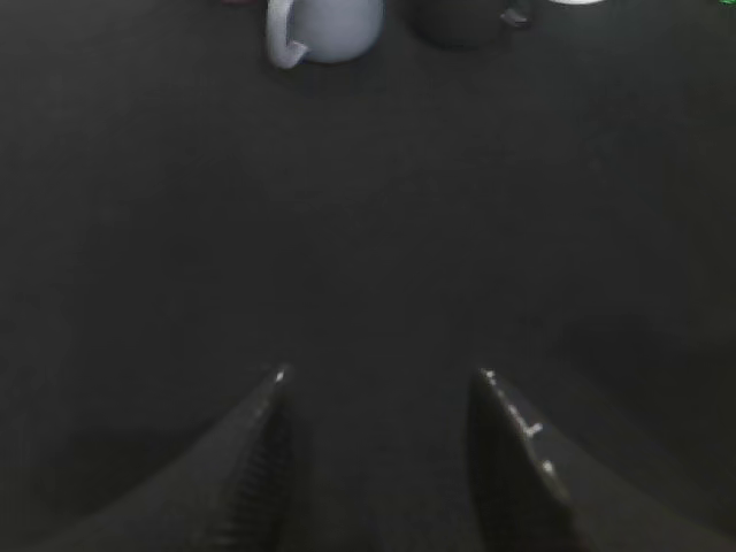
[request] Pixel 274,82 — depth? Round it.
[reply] ~17 inches
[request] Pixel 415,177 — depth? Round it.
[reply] ~15 inches
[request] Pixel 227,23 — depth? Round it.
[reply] ~19 inches
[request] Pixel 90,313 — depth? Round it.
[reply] ~12 inches
